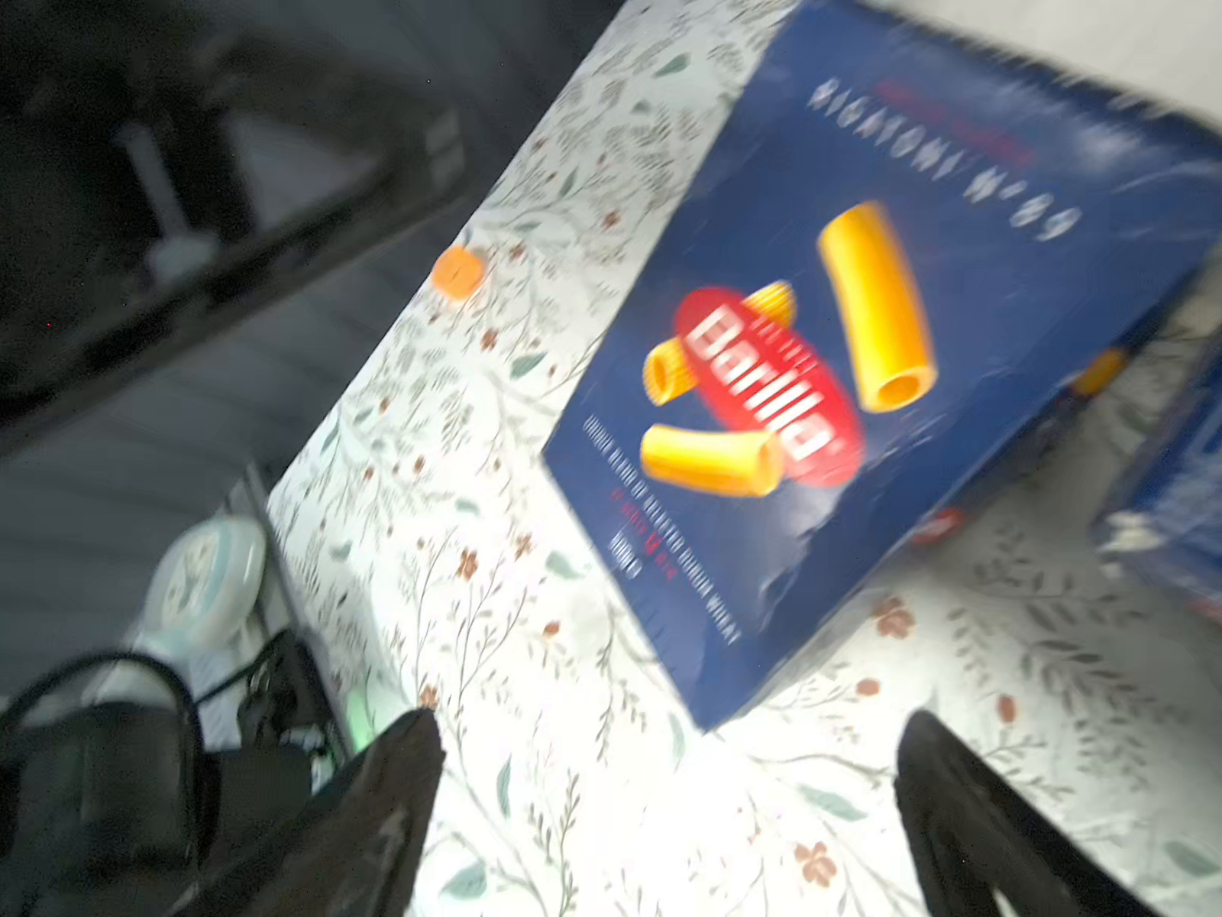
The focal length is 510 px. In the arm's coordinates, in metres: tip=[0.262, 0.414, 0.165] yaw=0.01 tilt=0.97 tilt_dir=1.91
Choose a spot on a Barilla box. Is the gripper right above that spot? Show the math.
Barilla box: pixel (941, 218)
Going straight down, the gripper lands at: (825, 723)
Offset right in the image ~ 0.066 m
Offset up in the image ~ 0.113 m
Image right, in the arm's axes = (cos(yaw), sin(yaw)) = (cos(0.01), sin(0.01)) = (1.000, 0.010)
Image up, in the arm's axes = (-sin(yaw), cos(yaw)) = (-0.010, 1.000)
Move = offset right * image right + offset up * image up = 0.066 * (1.000, 0.010) + 0.113 * (-0.010, 1.000) = (0.065, 0.114) m
Target = tip + move = (0.262, 0.414) + (0.065, 0.114) = (0.327, 0.528) m
Distance to move = sqrt(0.065**2 + 0.114**2) = 0.131 m
Lined up (within 0.02 m)? 0.131 >= 0.02, so no
